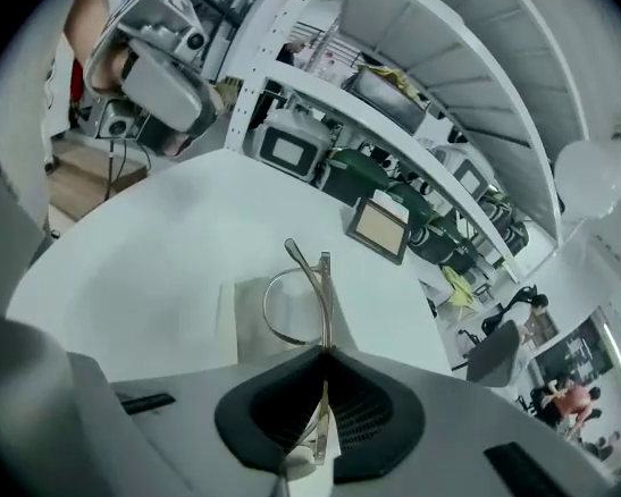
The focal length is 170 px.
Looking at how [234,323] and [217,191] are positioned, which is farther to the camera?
[217,191]

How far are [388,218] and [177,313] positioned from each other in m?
0.42

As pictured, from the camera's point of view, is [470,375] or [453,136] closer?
[470,375]

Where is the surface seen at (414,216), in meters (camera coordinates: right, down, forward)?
(0.493, -0.160, 0.724)

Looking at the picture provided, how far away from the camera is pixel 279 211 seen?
316mm

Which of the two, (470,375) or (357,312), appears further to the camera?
(470,375)

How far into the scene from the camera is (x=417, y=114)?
41.1 cm

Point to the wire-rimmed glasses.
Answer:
[324,298]

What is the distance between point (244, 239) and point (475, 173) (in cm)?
99.8

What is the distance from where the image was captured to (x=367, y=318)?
222 mm

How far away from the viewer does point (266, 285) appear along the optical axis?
18.9 cm

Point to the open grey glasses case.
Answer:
(251, 321)

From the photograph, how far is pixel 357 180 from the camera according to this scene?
65.9 cm

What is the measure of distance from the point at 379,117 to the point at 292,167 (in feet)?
1.38

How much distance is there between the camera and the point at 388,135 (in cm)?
40.8

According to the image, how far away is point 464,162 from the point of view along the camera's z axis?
56.0cm

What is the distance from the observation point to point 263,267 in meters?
0.21

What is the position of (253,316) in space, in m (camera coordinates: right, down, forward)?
(-0.056, 0.065, 0.157)
